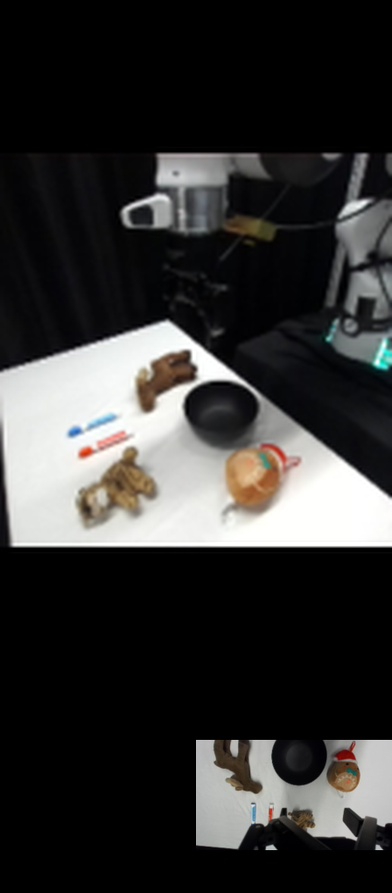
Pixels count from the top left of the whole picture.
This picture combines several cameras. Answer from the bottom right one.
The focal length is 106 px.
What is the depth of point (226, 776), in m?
0.42
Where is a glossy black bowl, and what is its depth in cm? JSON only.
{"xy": [299, 761], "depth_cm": 39.0}
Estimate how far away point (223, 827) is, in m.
0.49
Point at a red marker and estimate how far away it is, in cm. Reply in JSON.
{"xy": [270, 812], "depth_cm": 45.1}
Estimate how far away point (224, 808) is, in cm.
46.1
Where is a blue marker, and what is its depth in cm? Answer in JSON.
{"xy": [253, 812], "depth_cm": 45.3}
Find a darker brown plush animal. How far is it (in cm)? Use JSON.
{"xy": [237, 767], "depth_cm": 35.7}
